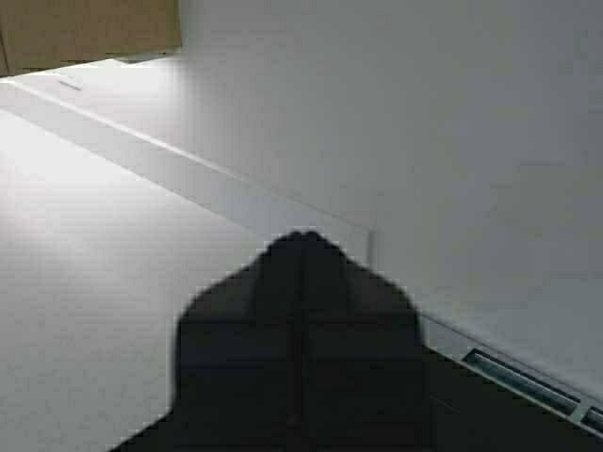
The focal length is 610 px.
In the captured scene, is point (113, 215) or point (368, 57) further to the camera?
point (113, 215)

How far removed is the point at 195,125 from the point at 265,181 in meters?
0.194

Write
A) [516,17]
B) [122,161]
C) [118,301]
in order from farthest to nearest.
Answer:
[122,161], [118,301], [516,17]

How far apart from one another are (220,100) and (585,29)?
2.018 ft

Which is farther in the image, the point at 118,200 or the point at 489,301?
the point at 118,200

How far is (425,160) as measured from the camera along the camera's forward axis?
80.4 cm

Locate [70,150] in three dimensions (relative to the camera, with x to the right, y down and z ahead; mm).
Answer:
(-610, -145, 1425)

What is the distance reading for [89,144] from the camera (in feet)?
4.594

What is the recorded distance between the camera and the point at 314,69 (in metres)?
0.882

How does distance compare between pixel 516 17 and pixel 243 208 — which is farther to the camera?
pixel 243 208

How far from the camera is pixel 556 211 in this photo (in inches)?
28.02

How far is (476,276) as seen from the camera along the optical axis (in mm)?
810

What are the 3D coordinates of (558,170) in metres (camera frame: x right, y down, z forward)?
(0.263, -0.047, 0.694)

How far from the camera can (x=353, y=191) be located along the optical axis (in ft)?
2.963

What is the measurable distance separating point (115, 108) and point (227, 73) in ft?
1.290

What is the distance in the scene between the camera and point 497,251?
30.61 inches

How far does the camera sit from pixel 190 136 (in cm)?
113.2

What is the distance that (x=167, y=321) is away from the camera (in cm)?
84.5

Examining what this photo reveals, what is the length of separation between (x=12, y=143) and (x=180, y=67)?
2.057 feet

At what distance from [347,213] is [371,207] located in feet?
0.165

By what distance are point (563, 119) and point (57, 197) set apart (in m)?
0.957

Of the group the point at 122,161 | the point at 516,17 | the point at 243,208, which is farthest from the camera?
the point at 122,161

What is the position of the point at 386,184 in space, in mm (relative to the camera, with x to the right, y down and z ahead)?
(82, -39, 858)
